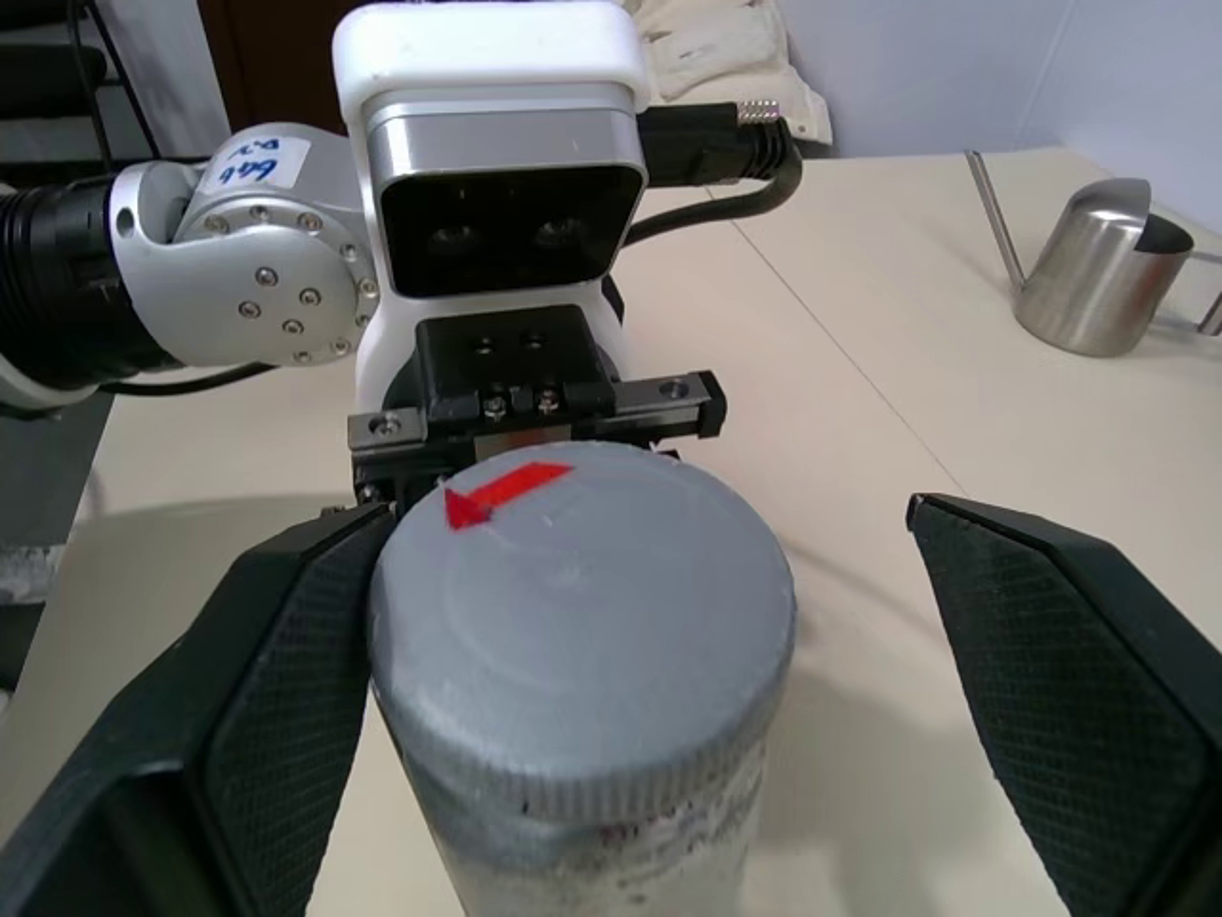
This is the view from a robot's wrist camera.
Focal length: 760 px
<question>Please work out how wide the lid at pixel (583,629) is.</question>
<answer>I'd estimate 46 mm.</answer>
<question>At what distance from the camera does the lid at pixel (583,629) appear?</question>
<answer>Close to 79 mm.</answer>
